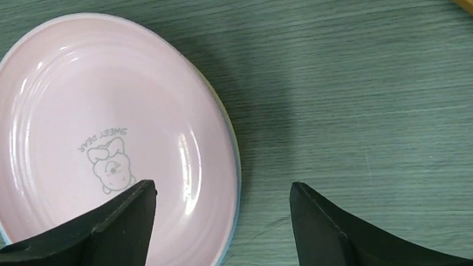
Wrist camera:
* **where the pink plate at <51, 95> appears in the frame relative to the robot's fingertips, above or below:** above
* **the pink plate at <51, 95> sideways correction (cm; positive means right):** -12.1
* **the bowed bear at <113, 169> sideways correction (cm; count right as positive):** -7.8
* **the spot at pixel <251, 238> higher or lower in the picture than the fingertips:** lower
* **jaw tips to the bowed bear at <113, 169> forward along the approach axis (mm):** 59
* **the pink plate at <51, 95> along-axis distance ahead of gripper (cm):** 9.8
